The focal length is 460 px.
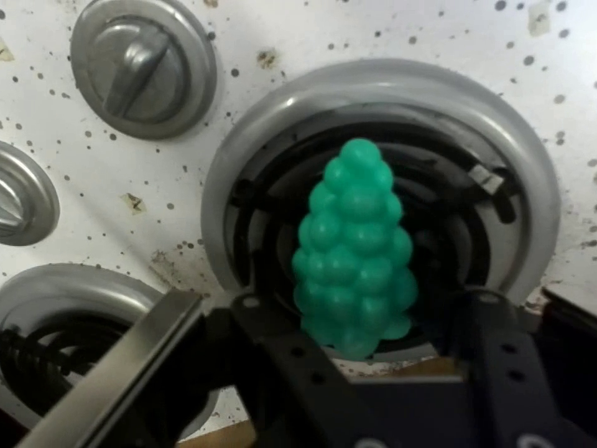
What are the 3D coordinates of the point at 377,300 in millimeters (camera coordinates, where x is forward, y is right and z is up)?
(145, 24, -24)

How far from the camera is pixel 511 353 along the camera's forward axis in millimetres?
99

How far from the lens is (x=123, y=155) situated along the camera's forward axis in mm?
184

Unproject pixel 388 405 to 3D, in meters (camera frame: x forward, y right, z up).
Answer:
(0.088, 0.017, -0.034)

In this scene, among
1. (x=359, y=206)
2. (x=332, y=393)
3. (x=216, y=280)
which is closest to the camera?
(x=332, y=393)

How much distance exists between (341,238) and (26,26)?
0.452ft

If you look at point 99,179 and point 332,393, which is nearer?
point 332,393

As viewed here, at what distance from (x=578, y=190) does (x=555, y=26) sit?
0.193 ft

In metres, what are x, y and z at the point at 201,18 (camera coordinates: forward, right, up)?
(0.154, -0.033, 0.070)

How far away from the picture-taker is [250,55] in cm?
15.9

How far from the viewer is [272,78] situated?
0.531ft

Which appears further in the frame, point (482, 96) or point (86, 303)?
point (86, 303)

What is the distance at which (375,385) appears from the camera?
9.4 cm

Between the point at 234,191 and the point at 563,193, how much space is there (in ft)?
0.393

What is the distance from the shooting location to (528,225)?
6.52 inches

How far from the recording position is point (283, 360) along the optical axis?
0.303 feet

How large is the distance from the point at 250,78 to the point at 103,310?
0.435ft

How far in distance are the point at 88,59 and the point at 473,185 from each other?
0.458 ft

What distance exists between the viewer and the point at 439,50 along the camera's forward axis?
152 millimetres

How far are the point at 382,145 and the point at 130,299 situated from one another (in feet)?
0.451

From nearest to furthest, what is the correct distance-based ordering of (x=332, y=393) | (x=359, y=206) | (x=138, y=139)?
(x=332, y=393) < (x=359, y=206) < (x=138, y=139)

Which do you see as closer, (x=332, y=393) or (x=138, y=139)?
(x=332, y=393)

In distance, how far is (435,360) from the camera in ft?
0.704
